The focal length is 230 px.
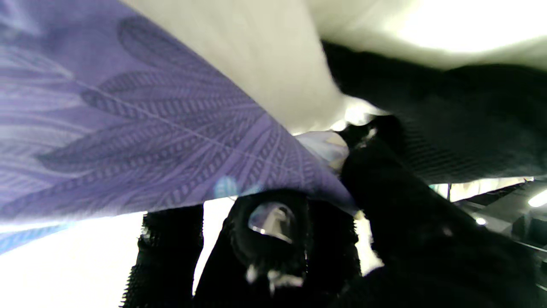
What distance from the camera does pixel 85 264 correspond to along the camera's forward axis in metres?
0.535

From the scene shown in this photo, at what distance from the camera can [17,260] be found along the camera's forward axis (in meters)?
0.457

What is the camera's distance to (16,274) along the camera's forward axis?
45.8cm

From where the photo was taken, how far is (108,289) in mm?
578

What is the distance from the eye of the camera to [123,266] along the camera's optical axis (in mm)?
594

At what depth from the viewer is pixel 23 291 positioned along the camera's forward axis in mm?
470

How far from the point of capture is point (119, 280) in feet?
1.939

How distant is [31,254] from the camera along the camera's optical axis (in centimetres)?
47.0

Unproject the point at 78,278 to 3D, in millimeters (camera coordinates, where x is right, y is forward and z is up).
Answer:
(-437, 531, -283)

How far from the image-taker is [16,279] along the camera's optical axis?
46.1 centimetres

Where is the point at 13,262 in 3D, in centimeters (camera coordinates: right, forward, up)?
(-50.9, 45.4, -21.2)
